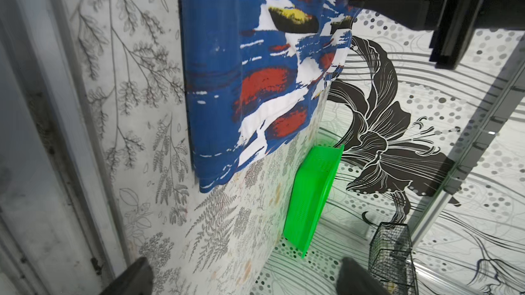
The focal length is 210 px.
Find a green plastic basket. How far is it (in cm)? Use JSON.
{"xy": [315, 175], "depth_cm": 63.0}
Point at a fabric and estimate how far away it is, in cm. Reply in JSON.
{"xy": [269, 17], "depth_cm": 20.5}
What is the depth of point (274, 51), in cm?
22.0
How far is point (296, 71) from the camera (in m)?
0.262
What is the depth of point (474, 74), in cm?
56.0
